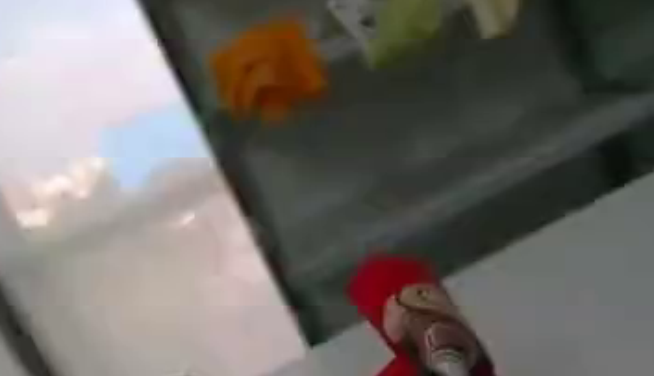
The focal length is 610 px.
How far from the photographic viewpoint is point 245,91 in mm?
1119

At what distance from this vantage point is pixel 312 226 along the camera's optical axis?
142.2 centimetres

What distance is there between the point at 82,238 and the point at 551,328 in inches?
57.36

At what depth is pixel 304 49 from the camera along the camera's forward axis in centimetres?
113.6

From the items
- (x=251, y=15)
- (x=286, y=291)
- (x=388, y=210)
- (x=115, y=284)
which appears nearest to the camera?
(x=286, y=291)

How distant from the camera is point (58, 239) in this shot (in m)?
1.678

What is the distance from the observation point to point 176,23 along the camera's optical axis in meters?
1.472

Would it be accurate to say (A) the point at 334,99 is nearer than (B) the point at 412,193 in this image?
No

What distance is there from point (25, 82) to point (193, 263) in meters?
0.589

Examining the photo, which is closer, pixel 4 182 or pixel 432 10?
pixel 432 10

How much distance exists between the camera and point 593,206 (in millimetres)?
657

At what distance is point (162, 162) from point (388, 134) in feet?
1.919

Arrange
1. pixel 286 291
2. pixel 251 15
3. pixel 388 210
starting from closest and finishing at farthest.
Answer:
pixel 286 291 < pixel 388 210 < pixel 251 15

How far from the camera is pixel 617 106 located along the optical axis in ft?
4.281

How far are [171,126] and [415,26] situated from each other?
0.751m

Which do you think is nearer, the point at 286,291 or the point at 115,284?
the point at 286,291

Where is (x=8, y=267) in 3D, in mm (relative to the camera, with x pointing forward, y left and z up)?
(1679, 803, -209)

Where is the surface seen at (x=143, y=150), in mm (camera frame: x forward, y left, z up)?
(1648, 455, 89)

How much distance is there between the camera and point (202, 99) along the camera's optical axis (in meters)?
1.182

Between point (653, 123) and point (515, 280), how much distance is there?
4.035 ft

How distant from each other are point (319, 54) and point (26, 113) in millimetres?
854

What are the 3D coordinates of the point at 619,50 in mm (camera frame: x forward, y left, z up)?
(1537, -766, 361)

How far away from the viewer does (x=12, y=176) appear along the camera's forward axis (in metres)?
1.650
